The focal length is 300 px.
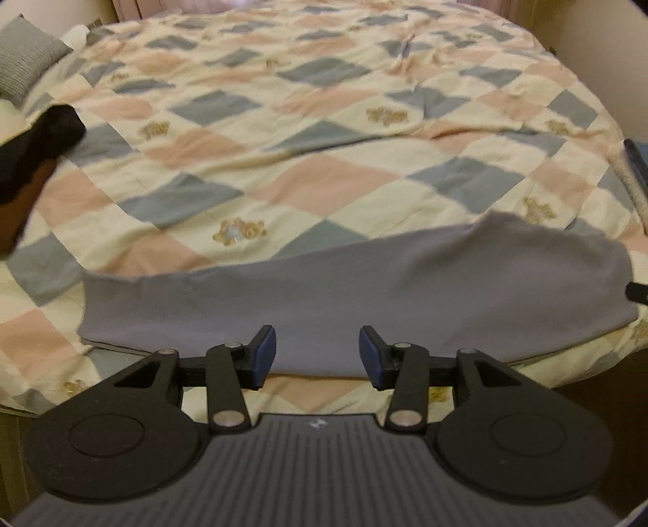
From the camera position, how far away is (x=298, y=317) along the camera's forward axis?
336 millimetres

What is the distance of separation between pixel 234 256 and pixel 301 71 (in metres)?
0.498

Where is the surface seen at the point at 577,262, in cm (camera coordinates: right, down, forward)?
(39.0, 0.9, 32.8)

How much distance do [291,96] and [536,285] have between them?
1.873 feet

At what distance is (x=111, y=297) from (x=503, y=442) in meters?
0.459

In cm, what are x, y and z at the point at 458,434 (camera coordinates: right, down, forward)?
(3.0, 3.8, 5.0)

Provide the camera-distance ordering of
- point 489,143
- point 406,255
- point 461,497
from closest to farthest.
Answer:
point 461,497 → point 406,255 → point 489,143

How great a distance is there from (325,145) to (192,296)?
32.1 cm

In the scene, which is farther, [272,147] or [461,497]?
[272,147]

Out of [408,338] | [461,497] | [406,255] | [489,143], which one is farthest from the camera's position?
[489,143]

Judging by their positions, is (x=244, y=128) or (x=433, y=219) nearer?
(x=433, y=219)

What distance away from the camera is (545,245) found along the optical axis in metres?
0.345

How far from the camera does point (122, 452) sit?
40 millimetres

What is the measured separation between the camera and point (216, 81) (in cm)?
61.5

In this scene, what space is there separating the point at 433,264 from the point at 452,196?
0.454ft

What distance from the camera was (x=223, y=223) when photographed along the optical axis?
0.415 metres

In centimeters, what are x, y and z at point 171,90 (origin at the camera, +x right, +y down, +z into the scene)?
(-36.7, -41.6, 60.9)

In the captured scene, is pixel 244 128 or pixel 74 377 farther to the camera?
pixel 244 128

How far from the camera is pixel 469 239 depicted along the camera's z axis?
1.170 ft

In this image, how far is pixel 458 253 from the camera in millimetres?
354

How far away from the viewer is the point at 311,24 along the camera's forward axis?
0.780 metres

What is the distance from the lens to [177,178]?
464mm

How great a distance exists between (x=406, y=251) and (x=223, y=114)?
0.452 m
